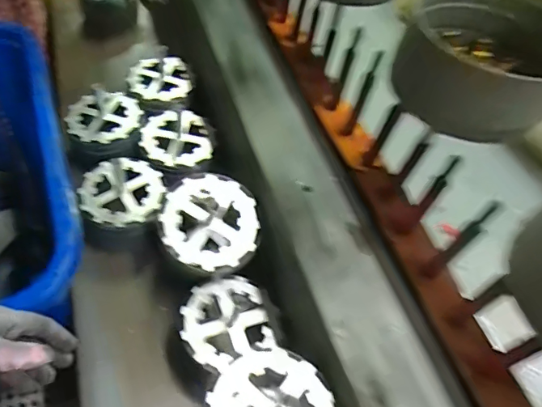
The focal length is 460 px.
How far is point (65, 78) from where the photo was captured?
1047mm

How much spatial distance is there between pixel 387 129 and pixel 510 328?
0.227m

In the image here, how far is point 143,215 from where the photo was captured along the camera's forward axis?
658 mm

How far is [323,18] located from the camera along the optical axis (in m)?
0.633

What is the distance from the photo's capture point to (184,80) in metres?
0.842

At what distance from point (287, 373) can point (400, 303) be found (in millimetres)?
149

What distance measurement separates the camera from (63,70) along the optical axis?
1.036 meters

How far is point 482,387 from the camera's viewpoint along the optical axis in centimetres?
47.8

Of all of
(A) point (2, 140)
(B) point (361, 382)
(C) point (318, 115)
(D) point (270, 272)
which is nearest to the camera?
(B) point (361, 382)

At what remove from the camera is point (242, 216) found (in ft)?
2.023

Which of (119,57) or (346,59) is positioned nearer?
(346,59)

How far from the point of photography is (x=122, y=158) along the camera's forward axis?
0.715 m

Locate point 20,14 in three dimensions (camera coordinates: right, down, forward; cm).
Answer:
(-57.3, -43.6, 95.4)

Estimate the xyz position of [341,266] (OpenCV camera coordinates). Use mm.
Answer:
(75, 70, 541)

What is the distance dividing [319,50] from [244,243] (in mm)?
301

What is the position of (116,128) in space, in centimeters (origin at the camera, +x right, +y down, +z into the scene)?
(-26.5, -13.0, 75.1)

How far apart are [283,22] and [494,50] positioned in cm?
38.3

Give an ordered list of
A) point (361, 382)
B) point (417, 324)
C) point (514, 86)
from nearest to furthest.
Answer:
1. point (514, 86)
2. point (361, 382)
3. point (417, 324)

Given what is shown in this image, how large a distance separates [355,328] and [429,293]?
0.294ft

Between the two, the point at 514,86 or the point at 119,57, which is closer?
the point at 514,86

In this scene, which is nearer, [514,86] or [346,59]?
[514,86]

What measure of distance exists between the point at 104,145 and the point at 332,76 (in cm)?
38.2

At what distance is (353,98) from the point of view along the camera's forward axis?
0.608 metres
